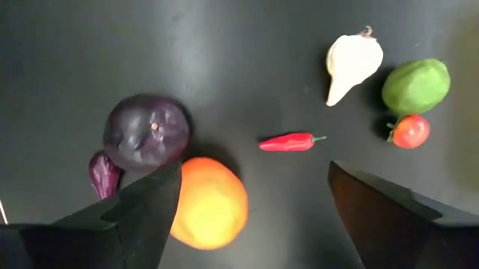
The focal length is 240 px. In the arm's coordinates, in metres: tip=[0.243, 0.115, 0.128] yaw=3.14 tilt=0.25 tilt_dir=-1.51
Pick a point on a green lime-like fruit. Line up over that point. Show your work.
Green lime-like fruit: pixel (416, 86)
Going straight down, the gripper lands at: (251, 136)
Error right in the image ≈ 0.138 m
Error up in the image ≈ 0.047 m
Image right, in the arm's axes = (cos(yaw), sin(yaw)) = (cos(3.14), sin(3.14)) = (-1.000, 0.002)
Image up, in the arm's axes = (-sin(yaw), cos(yaw)) = (-0.002, -1.000)
Move = error right × image right + error up × image up = 0.138 × (-1.000, 0.002) + 0.047 × (-0.002, -1.000) = (-0.138, -0.047) m
Target = tip + move = (0.243, 0.115) + (-0.138, -0.047) = (0.105, 0.068) m
Distance to move = √((-0.138)² + (-0.047)²) = 0.146 m
Already lined up (within 0.02 m)? 0.146 ≥ 0.02, so no
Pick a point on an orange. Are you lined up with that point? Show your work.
Orange: pixel (209, 203)
Going straight down, the gripper lands at: (251, 136)
Error right in the image ≈ -0.034 m
Error up in the image ≈ -0.042 m
Image right, in the arm's axes = (cos(yaw), sin(yaw)) = (cos(3.14), sin(3.14)) = (-1.000, 0.002)
Image up, in the arm's axes = (-sin(yaw), cos(yaw)) = (-0.002, -1.000)
Move = error right × image right + error up × image up = -0.034 × (-1.000, 0.002) + (-0.042) × (-0.002, -1.000) = (0.034, 0.042) m
Target = tip + move = (0.243, 0.115) + (0.034, 0.042) = (0.277, 0.157) m
Distance to move = √(0.034² + 0.042²) = 0.054 m
Lined up (within 0.02 m)? 0.054 ≥ 0.02, so no
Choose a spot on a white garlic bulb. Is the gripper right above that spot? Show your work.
White garlic bulb: pixel (350, 63)
Going straight down, the gripper lands at: (251, 136)
Error right in the image ≈ 0.082 m
Error up in the image ≈ 0.066 m
Image right, in the arm's axes = (cos(yaw), sin(yaw)) = (cos(3.14), sin(3.14)) = (-1.000, 0.002)
Image up, in the arm's axes = (-sin(yaw), cos(yaw)) = (-0.002, -1.000)
Move = error right × image right + error up × image up = 0.082 × (-1.000, 0.002) + 0.066 × (-0.002, -1.000) = (-0.082, -0.066) m
Target = tip + move = (0.243, 0.115) + (-0.082, -0.066) = (0.161, 0.049) m
Distance to move = √((-0.082)² + (-0.066)²) = 0.105 m
Lined up (within 0.02 m)? 0.105 ≥ 0.02, so no
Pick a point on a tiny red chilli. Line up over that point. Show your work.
Tiny red chilli: pixel (290, 141)
Going straight down, the gripper lands at: (251, 136)
Error right in the image ≈ 0.036 m
Error up in the image ≈ -0.003 m
Image right, in the arm's axes = (cos(yaw), sin(yaw)) = (cos(3.14), sin(3.14)) = (-1.000, 0.002)
Image up, in the arm's axes = (-sin(yaw), cos(yaw)) = (-0.002, -1.000)
Move = error right × image right + error up × image up = 0.036 × (-1.000, 0.002) + (-0.003) × (-0.002, -1.000) = (-0.036, 0.003) m
Target = tip + move = (0.243, 0.115) + (-0.036, 0.003) = (0.207, 0.118) m
Distance to move = √((-0.036)² + 0.003²) = 0.036 m
Already lined up (within 0.02 m)? 0.036 ≥ 0.02, so no
